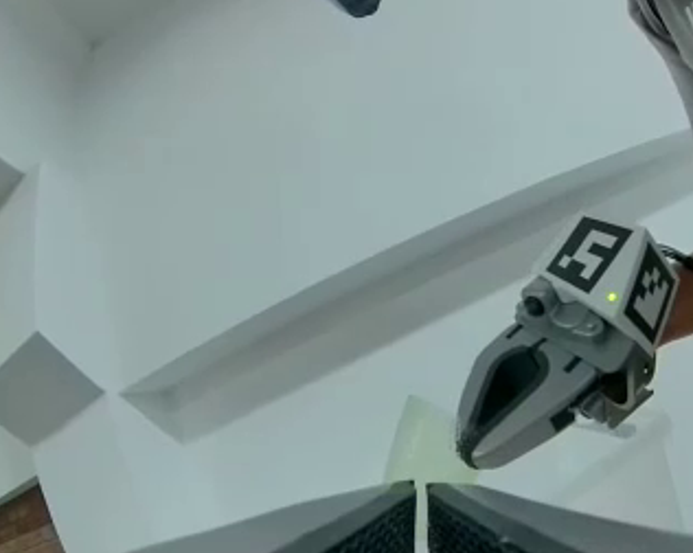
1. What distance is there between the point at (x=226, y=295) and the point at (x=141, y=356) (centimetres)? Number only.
25.7
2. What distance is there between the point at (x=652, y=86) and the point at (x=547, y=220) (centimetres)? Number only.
48.2
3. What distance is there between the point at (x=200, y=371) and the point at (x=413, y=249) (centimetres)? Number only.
61.6
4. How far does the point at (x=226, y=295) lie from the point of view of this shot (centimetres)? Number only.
68.2
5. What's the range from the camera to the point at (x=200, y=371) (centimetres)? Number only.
83.2
